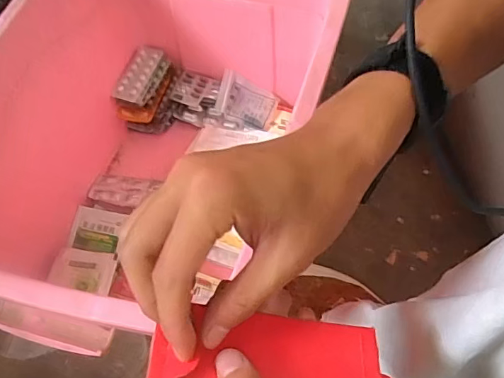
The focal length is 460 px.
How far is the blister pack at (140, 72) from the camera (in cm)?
65.5
